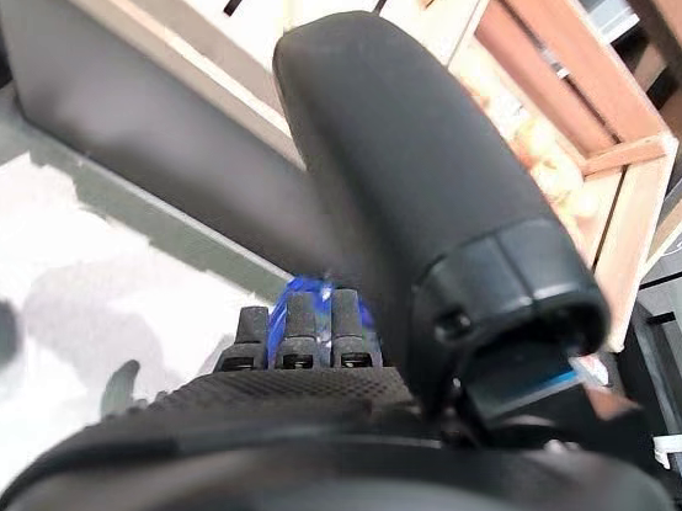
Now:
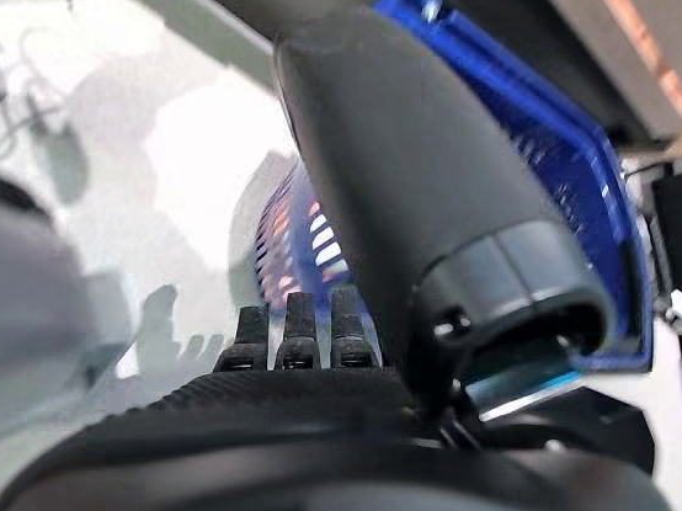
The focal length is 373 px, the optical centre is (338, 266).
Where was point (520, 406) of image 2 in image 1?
moved
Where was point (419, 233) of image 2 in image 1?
on the gripper
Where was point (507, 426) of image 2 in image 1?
on the gripper
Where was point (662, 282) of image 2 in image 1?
hidden
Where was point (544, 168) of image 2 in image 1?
hidden
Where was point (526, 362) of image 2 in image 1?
on the gripper
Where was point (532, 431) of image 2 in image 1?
on the gripper
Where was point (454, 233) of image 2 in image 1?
on the gripper
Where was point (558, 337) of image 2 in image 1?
on the gripper
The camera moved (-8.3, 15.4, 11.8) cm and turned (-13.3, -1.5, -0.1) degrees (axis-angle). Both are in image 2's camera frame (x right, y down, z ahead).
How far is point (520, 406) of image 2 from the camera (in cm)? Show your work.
In image 1: it moved, so can't triangulate
Depth by eye: about 5.4 cm
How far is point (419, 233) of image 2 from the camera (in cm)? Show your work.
In image 1: it moves with the camera, so can't triangulate
Depth by eye: about 5.5 cm
